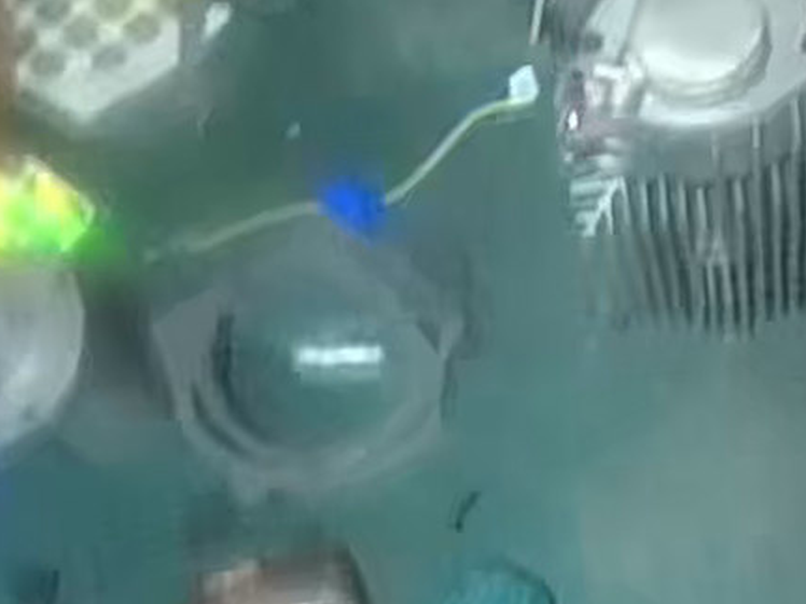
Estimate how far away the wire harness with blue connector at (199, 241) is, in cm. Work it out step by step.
Edges: (149, 261), (536, 75)
True span ~ 21.8 cm
Apparent span = sqrt((536 - 149)**2 + (261 - 75)**2) = 429 px
Focal length ~ 1470 px
Distance from the camera = focal length * true span / apparent span = 1470 * 21.8 / 429 = 74.7 cm
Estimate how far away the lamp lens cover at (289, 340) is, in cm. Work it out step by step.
Edges: (154, 334), (464, 334)
True span ~ 14.9 cm
Apparent span = 464 - 154 = 310 px
Distance from the camera = focal length * true span / apparent span = 1470 * 14.9 / 310 = 70.7 cm
